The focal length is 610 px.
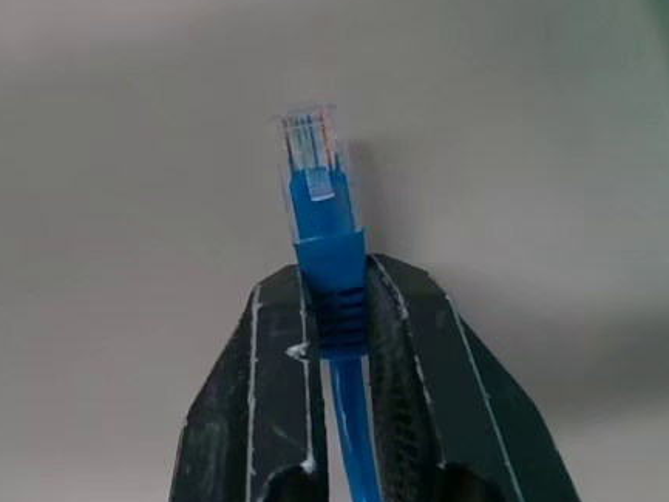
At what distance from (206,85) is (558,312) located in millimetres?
71

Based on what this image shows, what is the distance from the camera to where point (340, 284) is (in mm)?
91

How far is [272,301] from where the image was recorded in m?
0.080

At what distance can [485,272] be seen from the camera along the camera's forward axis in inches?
4.15

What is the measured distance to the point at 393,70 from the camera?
10.5 centimetres

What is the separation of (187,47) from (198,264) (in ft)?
0.127

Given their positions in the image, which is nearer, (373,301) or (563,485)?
(563,485)

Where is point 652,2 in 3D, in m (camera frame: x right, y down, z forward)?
(0.053, -0.042, 0.104)

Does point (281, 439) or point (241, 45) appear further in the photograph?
point (241, 45)

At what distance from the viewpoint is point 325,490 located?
6.5 centimetres

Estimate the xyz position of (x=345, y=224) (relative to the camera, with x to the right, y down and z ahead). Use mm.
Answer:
(1, -4, 90)

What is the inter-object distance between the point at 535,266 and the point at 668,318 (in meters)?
0.022

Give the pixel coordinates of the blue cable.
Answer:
(314, 204)

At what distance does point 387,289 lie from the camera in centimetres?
8.4

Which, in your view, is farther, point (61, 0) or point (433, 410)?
point (61, 0)

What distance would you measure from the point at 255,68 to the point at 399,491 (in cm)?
7.0

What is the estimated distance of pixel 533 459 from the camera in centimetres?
6.4

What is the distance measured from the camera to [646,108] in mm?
105
